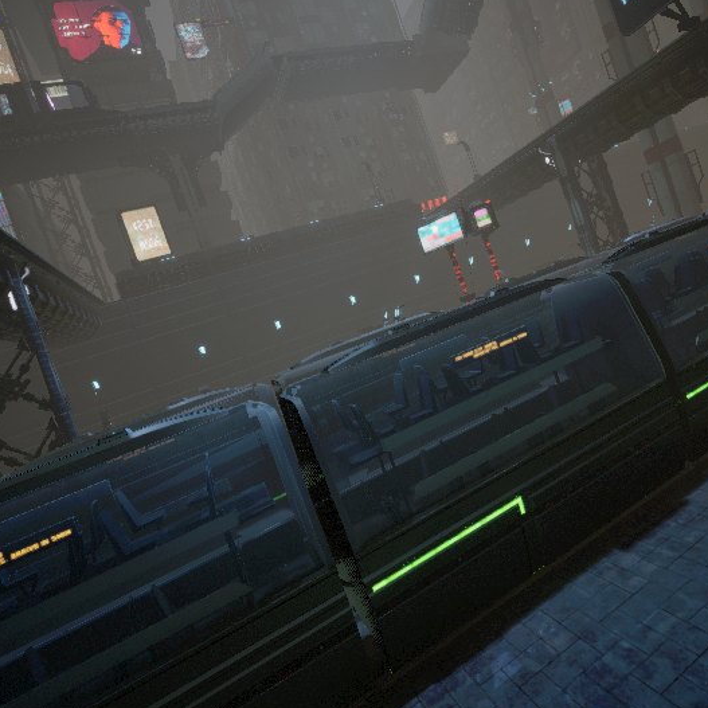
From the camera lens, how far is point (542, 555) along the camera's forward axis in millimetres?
8632

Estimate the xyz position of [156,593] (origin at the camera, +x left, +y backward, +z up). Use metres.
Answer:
(3.49, -7.96, -4.21)

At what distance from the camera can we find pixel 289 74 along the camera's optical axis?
108 ft

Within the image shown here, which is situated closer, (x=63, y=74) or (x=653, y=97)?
(x=653, y=97)

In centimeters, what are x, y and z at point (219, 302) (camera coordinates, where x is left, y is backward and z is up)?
(937, -3005, 364)

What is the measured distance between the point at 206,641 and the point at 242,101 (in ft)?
118

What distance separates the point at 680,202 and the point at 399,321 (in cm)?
2525

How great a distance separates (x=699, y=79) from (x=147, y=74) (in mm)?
44139

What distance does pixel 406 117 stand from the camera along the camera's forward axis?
48247 millimetres

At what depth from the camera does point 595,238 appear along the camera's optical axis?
951 inches

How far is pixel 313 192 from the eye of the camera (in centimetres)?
4235

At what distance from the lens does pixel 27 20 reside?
43062mm

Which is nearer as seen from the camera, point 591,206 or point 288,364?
point 591,206

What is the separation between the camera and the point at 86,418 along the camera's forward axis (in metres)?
27.3

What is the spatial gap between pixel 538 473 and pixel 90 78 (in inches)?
1944

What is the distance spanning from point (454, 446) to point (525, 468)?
2.56m

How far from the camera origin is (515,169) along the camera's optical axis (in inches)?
1054

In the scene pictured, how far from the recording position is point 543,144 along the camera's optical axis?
25.6 m

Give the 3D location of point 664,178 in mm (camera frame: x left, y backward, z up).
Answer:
(-21303, -28415, 12118)

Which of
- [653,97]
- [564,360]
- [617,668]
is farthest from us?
[653,97]

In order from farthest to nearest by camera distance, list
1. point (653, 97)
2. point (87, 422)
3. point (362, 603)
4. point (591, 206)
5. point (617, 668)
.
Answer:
point (87, 422)
point (591, 206)
point (653, 97)
point (362, 603)
point (617, 668)

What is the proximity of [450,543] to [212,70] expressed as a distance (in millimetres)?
64707
